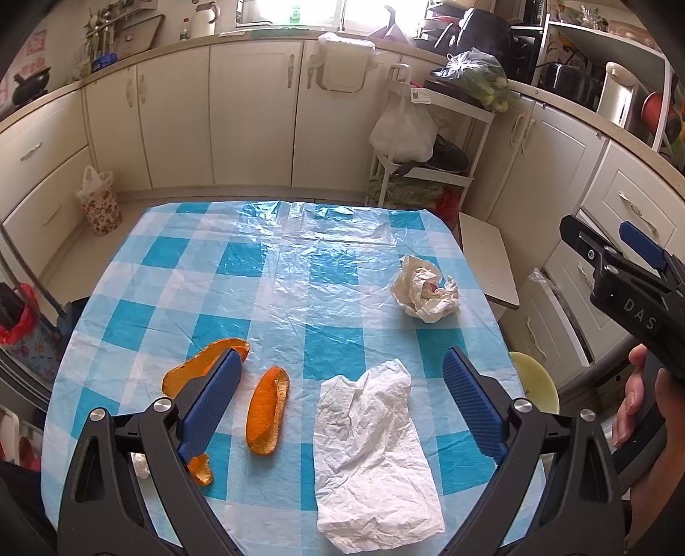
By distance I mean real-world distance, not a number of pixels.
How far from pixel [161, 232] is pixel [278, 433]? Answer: 0.307m
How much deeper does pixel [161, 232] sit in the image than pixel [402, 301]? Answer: 0.047m
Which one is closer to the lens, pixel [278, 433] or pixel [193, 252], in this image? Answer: Pixel [278, 433]
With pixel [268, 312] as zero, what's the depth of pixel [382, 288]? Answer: 0.042m
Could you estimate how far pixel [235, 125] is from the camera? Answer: 0.888m
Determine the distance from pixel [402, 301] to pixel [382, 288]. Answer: 0.041m
